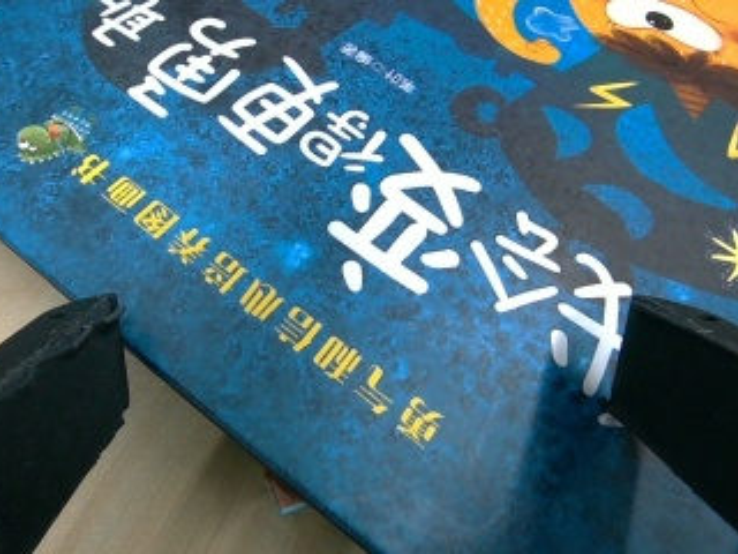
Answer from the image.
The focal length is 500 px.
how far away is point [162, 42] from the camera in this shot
12.8cm
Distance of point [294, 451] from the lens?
8.2cm
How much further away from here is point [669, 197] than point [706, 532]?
3.9cm
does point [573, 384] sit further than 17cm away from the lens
no
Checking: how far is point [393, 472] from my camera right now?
8.4cm
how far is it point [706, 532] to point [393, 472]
5.5cm
